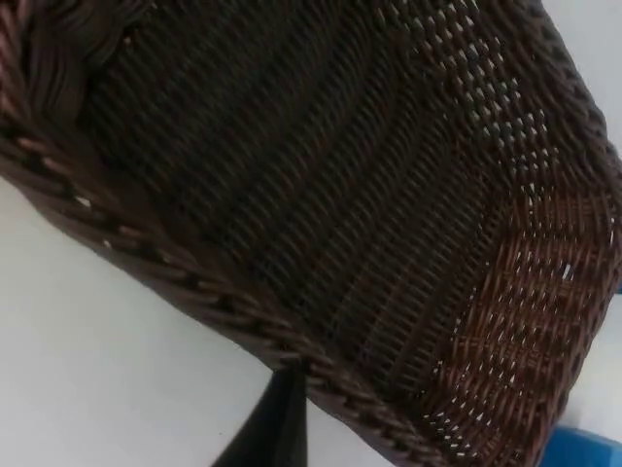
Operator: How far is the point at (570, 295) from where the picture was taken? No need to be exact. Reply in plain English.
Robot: 32 cm or so.
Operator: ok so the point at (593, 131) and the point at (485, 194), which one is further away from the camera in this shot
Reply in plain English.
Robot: It would be the point at (485, 194).
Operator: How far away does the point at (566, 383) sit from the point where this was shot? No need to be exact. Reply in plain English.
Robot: Close to 30 cm.
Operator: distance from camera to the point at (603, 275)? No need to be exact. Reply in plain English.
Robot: Around 31 cm.
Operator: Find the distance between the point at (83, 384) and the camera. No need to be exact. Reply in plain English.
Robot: The camera is 22 cm from the point at (83, 384).
